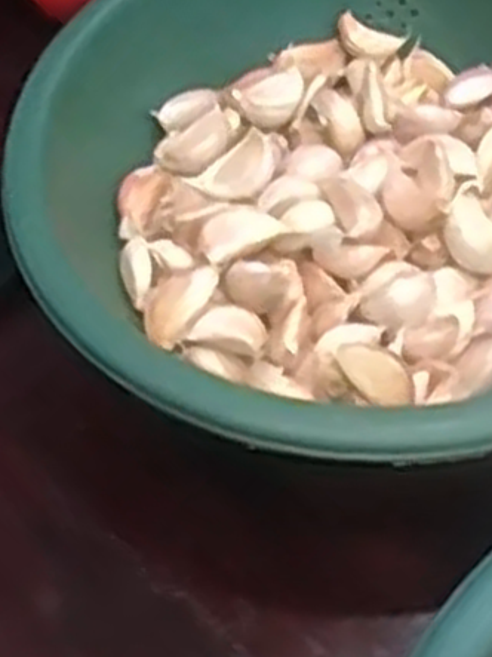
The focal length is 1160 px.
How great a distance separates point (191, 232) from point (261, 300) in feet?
0.11

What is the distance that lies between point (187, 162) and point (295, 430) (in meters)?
0.14

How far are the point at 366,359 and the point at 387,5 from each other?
161mm

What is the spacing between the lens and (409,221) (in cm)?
38.5

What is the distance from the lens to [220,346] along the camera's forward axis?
1.212ft

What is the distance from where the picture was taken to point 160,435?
1.285 ft

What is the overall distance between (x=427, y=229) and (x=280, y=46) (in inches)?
4.21

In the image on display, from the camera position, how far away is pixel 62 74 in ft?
1.27

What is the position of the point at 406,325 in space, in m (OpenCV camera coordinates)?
(0.052, -0.001, 0.373)

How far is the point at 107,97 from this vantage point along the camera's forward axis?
1.326ft

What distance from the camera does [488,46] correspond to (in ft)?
1.42

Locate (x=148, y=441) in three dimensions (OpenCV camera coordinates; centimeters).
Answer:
(-3.1, 3.6, 39.1)

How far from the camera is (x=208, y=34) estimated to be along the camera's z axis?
1.406 feet

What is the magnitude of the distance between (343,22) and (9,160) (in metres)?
0.15

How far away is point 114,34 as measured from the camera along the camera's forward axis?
406 millimetres

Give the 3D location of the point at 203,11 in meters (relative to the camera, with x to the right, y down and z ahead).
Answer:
(-0.016, -0.119, 0.425)

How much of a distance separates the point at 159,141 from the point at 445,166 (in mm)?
105

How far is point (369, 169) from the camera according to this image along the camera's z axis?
1.308ft
